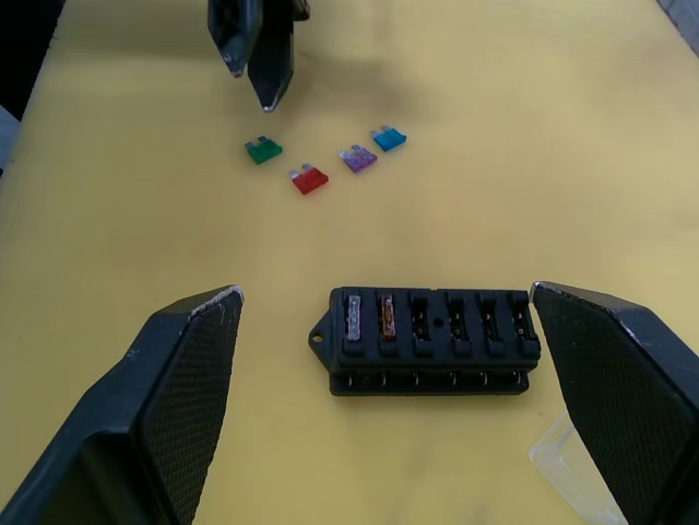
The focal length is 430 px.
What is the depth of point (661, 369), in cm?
6.2
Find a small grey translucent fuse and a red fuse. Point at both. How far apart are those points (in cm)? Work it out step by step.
Small grey translucent fuse: at (355, 301), depth ≈ 19.2 cm
Red fuse: at (311, 177), depth ≈ 25.5 cm
Offset in the image plane ≈ 7.2 cm
Depth offset = 25.5 − 19.2 = 6.3 cm
Straight-line distance = √(offset in the image plane² + depth offset²) = √(7.2² + 6.3²) = 9.6 cm
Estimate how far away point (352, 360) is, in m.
0.182
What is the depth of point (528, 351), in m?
0.184
